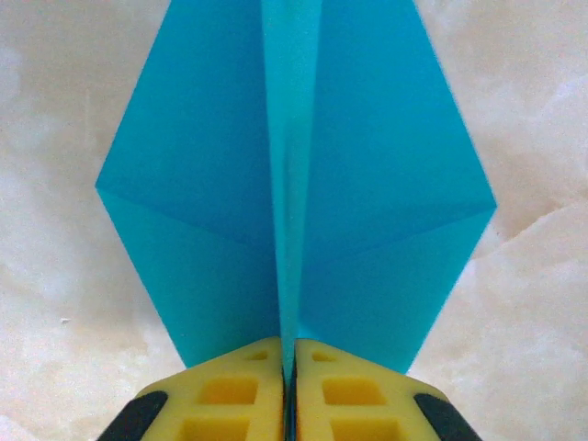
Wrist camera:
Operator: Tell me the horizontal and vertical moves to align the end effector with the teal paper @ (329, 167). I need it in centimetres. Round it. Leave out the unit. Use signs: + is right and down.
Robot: (+1, -5)
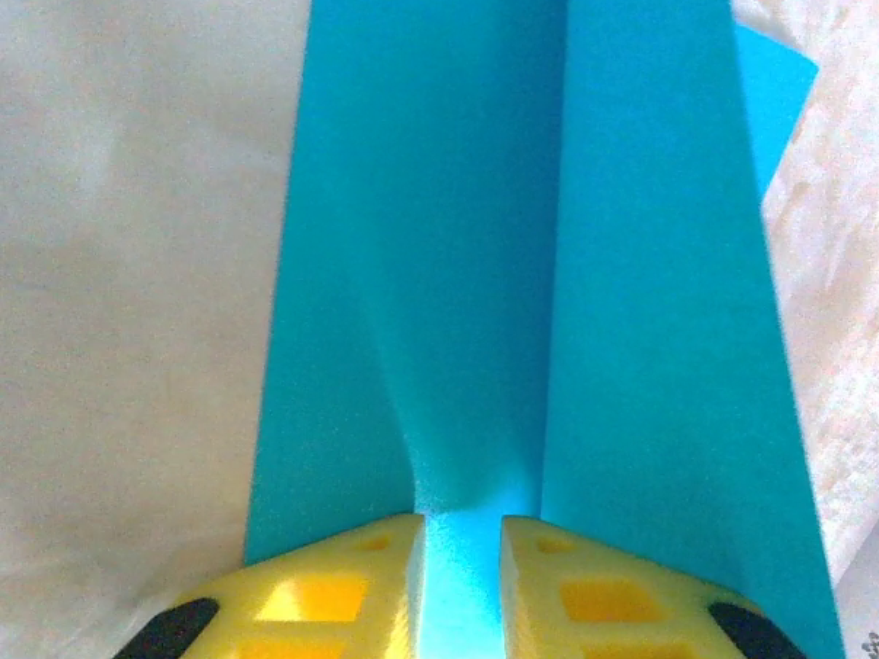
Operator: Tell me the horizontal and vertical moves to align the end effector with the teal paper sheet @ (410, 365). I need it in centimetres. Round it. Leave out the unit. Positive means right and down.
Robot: (-1, -3)
